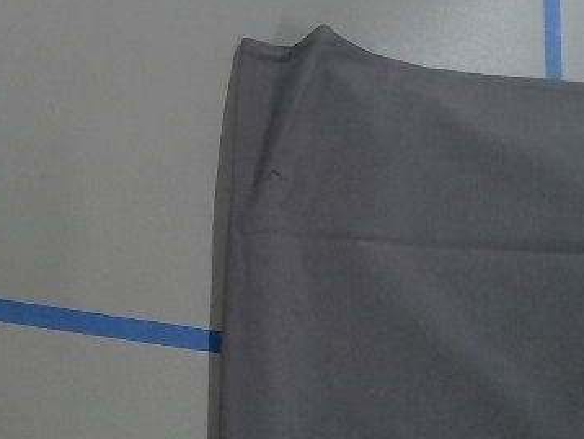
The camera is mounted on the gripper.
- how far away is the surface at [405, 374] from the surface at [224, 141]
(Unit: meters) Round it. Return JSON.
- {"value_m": 0.14}
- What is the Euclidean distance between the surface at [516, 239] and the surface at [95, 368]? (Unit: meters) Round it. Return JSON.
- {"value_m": 0.22}
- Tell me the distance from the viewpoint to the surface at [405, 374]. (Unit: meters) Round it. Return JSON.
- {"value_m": 0.36}
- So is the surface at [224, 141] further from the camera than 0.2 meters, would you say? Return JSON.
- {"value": true}
